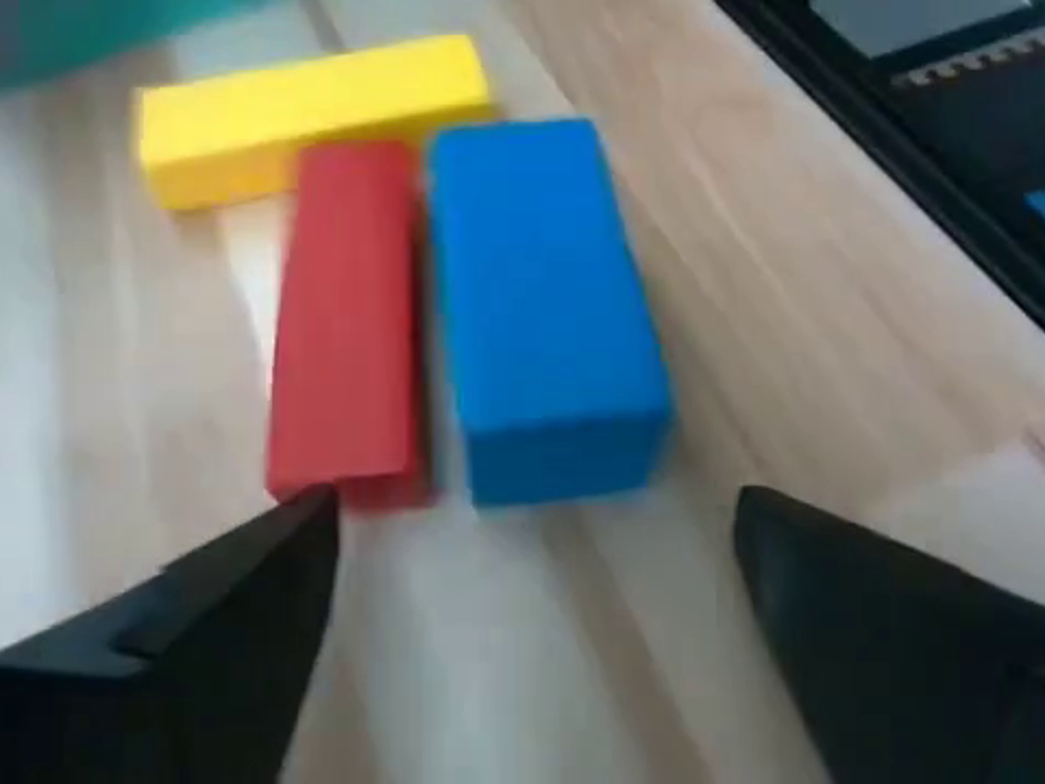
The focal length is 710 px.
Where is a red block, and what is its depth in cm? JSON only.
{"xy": [345, 314], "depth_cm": 12.2}
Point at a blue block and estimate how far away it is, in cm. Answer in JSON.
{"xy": [541, 305], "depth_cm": 10.3}
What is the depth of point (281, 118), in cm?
14.8
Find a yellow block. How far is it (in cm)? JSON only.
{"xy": [314, 116], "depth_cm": 14.8}
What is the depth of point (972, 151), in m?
0.157
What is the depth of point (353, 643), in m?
0.108
